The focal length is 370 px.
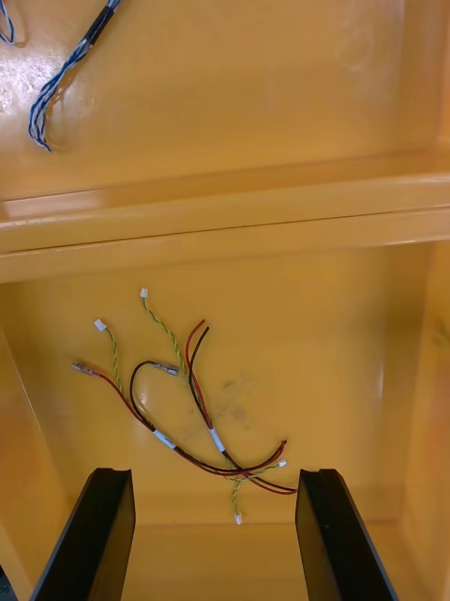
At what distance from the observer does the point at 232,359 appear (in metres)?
0.27

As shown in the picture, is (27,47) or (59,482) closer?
(27,47)

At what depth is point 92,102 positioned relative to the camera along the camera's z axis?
0.21 m

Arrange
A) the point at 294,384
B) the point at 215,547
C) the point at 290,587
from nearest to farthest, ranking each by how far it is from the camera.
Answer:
the point at 294,384 → the point at 290,587 → the point at 215,547

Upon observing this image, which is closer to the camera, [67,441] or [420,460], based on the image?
[420,460]

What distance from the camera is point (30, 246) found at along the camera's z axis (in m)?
0.18

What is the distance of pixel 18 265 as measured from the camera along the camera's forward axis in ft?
0.59

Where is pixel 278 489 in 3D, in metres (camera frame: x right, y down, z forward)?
(0.053, 0.163, 0.316)

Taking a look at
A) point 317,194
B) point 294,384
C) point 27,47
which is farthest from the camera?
point 294,384

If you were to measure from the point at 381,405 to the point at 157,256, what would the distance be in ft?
0.69

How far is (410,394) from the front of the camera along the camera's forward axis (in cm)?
27.4

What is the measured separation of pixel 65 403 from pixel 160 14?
26.9 cm

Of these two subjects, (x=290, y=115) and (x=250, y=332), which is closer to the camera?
(x=290, y=115)

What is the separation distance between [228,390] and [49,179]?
0.19 m

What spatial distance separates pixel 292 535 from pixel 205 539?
3.09 inches

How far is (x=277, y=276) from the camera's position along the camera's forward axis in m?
0.24

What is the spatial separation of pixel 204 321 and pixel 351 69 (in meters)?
0.17

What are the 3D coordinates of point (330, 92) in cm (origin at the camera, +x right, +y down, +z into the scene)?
(6.2, -11.3, 20.0)

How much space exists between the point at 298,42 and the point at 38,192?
172 millimetres

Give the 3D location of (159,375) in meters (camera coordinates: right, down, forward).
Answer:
(-0.043, 0.056, 0.277)

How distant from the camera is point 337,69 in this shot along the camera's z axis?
7.70 inches

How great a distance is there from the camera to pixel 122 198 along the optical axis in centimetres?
18.9

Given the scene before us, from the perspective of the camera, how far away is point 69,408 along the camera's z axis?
296 millimetres
